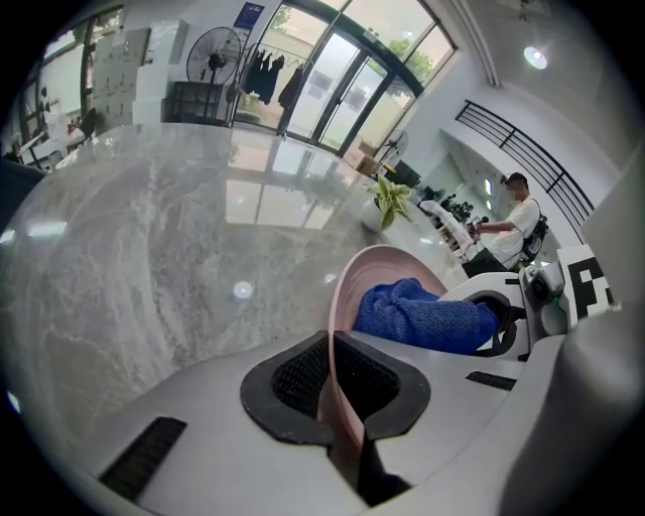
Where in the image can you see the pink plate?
[347, 293]

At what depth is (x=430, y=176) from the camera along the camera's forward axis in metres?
4.523

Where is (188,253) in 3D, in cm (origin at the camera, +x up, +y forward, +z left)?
(0.3, 10.0, 11.4)

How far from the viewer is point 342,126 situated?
2.769 metres

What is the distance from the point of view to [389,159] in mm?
3210

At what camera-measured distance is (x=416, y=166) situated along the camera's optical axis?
3988mm

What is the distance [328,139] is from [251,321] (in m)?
3.941

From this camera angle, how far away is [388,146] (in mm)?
3057

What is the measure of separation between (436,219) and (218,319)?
1882mm

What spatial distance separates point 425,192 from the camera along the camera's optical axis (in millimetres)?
4837

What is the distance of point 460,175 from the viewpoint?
15.593 feet

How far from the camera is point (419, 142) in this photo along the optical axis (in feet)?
10.639

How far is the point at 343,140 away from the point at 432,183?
4062mm

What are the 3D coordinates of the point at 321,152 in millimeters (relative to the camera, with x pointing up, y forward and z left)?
(2240, 2913, 139)
